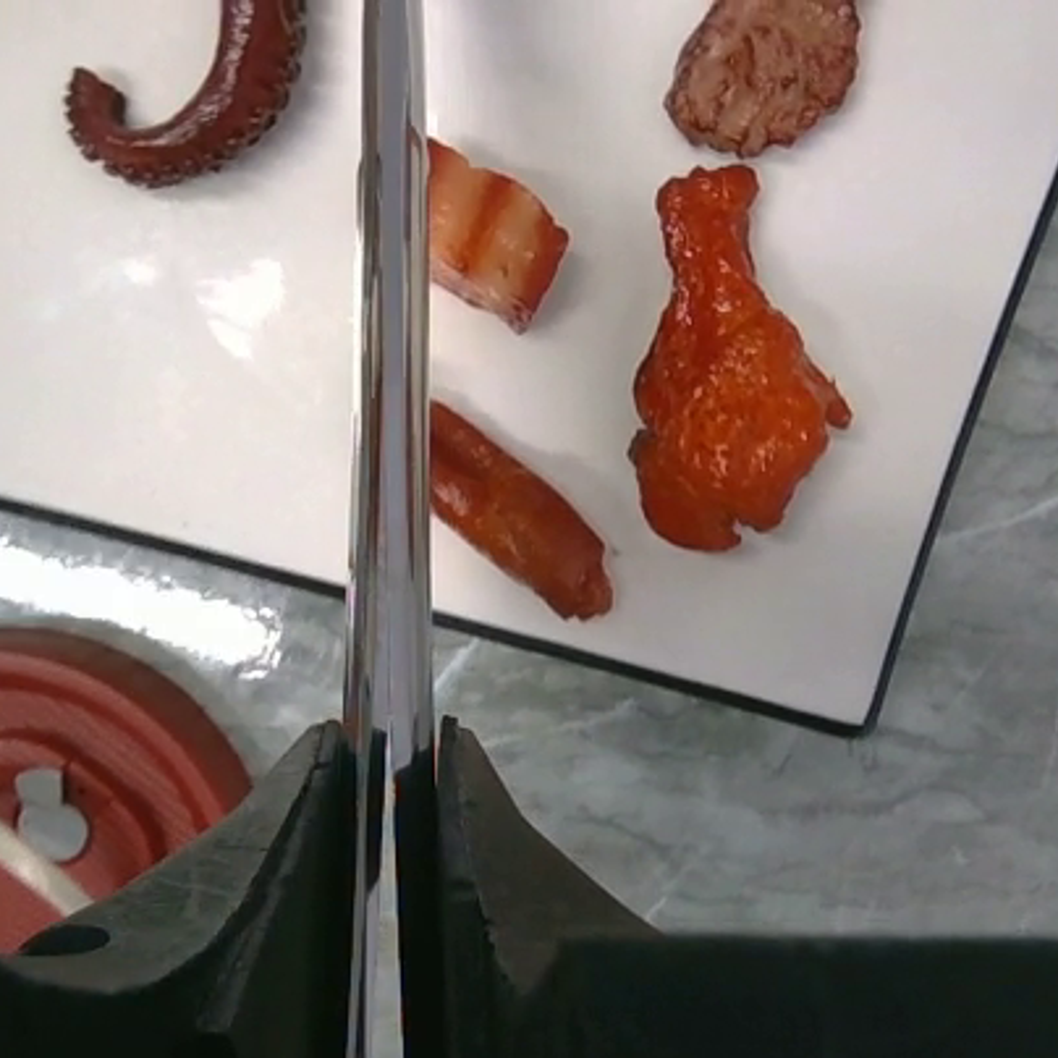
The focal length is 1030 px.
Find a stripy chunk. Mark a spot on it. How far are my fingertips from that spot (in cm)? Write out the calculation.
Where the fingertips would meet: pixel (389, 751), depth ≈ 14.9 cm
Stripy chunk: pixel (491, 234), depth ≈ 19.4 cm
Ahead = object depth - fingertip depth = 19.4 - 14.9 = 4.5 cm
Right of the fingertips ≈ 1.8 cm
Down from the fingertips ≈ -9.2 cm
Distance = sqrt(ahead^2 + right^2 + down^2) = sqrt(4.5^2 + 1.8^2 + (-9.2)^2) = 10.4 cm
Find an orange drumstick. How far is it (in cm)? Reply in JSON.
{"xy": [726, 367], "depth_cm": 19.0}
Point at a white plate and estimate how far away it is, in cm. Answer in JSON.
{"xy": [121, 344], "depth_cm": 21.3}
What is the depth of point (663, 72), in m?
0.201
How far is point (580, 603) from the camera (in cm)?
20.6
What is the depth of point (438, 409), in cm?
21.0
